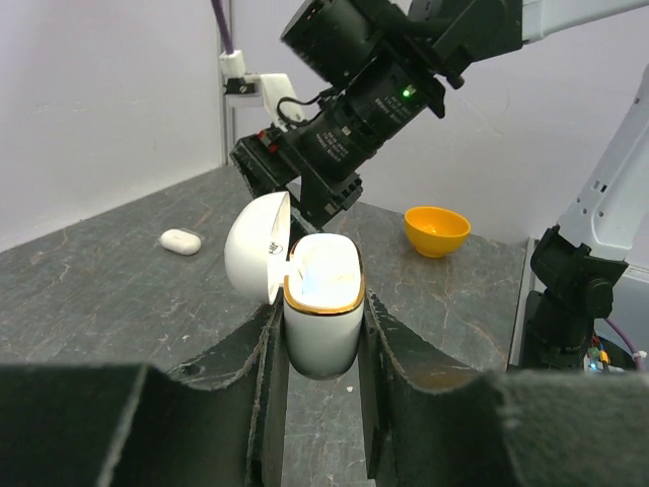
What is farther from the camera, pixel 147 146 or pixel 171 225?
pixel 147 146

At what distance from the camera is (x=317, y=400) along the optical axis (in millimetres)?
412

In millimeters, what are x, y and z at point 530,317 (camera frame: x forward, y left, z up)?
(538, -273, -98)

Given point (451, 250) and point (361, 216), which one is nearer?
point (451, 250)

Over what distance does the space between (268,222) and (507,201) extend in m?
0.750

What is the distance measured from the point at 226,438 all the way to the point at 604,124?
31.11 inches

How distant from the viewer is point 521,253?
0.725 meters

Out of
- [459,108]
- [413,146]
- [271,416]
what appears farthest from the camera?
[413,146]

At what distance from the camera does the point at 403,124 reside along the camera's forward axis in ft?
1.040

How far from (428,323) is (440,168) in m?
0.376

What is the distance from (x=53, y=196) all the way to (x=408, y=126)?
652mm

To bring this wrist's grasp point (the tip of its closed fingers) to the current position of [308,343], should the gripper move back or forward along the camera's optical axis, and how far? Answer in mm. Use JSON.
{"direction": "back", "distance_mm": 43}

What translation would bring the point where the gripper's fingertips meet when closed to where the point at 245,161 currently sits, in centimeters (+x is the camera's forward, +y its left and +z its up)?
(16.7, 6.6, 8.5)

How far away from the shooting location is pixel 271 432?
0.086 meters

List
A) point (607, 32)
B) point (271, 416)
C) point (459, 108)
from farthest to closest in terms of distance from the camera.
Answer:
point (459, 108), point (607, 32), point (271, 416)

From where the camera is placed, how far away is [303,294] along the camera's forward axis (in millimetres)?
106

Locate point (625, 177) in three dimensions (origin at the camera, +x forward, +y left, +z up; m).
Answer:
(0.390, -0.293, 0.068)

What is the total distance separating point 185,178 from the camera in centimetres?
92.4

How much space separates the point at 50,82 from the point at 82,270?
301mm

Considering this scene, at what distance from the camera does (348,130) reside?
12.53 inches

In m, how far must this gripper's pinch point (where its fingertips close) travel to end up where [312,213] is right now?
0.202

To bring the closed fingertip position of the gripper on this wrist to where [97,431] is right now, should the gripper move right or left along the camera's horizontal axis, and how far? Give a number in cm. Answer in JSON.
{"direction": "left", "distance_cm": 1.6}

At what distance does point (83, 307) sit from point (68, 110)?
35.5 centimetres

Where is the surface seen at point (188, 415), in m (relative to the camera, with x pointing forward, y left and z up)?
(0.045, 0.016, -0.019)

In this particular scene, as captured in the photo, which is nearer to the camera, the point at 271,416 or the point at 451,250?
the point at 271,416

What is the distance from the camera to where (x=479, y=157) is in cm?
75.3

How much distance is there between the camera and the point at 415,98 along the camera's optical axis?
0.998ft
